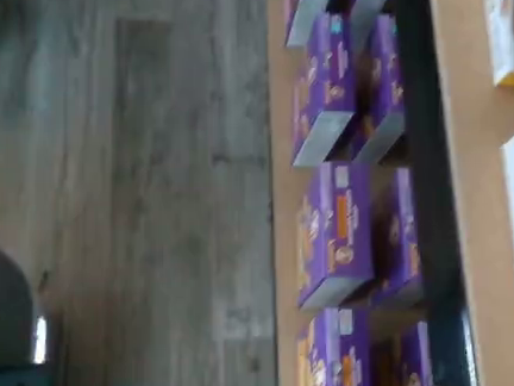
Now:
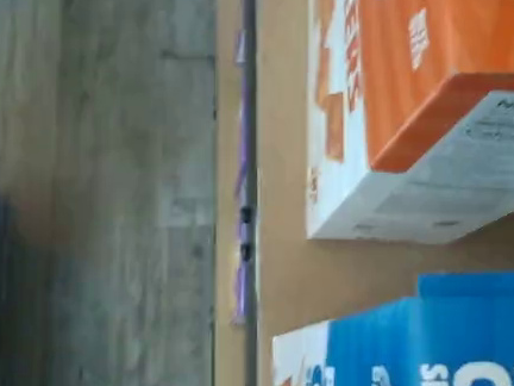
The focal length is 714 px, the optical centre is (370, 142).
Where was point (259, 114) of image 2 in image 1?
[471, 288]
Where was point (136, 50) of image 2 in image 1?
[188, 155]
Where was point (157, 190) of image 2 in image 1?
[213, 300]
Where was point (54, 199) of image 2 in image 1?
[108, 314]
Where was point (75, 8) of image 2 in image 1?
[127, 114]
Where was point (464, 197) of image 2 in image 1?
out of view
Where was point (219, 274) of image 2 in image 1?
out of view
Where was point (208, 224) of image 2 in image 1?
[266, 336]
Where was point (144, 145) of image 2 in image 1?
[198, 253]
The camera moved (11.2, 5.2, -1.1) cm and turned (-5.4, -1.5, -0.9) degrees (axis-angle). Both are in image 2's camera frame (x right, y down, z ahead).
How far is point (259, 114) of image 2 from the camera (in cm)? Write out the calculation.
Match in image 1: (471, 288)
Lens distortion: small
Without the rotation = (471, 288) rotated by (5.4, 1.5, 0.9) degrees = (487, 221)
Disparity in x = 487 − 259 = 228 px
Pixels from centre = 487 − 370 = 117 px
Depth = (focal length × move right − pixels from centre × move ahead) / disparity = (714 × 11.2 − 117 × (-1.1)) / 228 = (7996.8 − (-128.7)) / 228 = 8125.5 / 228 = 35.6 cm
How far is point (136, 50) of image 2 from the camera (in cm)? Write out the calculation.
Match in image 1: (188, 155)
Lens distortion: small
Without the rotation = (188, 155) rotated by (5.4, 1.5, 0.9) degrees = (208, 85)
Disparity in x = 208 − 136 = 72 px
Pixels from centre = 208 − 370 = -162 px
Depth = (focal length × move right − pixels from centre × move ahead) / disparity = (714 × 11.2 − (-162) × (-1.1)) / 72 = (7996.8 − 178.2) / 72 = 7818.6 / 72 = 108.6 cm
